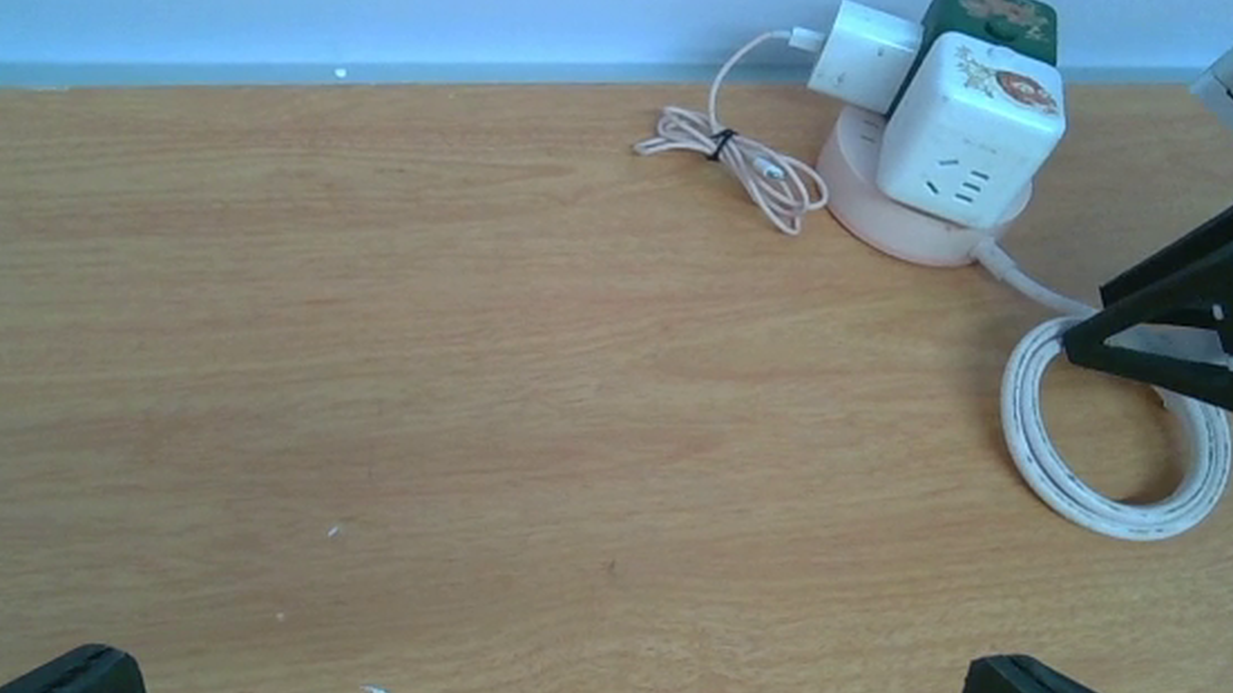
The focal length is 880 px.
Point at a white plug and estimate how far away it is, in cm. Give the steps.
Location: (975, 124)
Edge pixels: (940, 215), (1007, 50)
Size in pixels = √((1007 − 940)² + (215 − 50)²) = 178 px
Actual size ≈ 7.4 cm
Depth = focal length × actual size / size in pixels = 880 × 7.4 / 178 = 36.6 cm
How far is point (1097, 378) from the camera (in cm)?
40.1
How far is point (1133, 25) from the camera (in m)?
0.553
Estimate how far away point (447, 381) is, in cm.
35.3
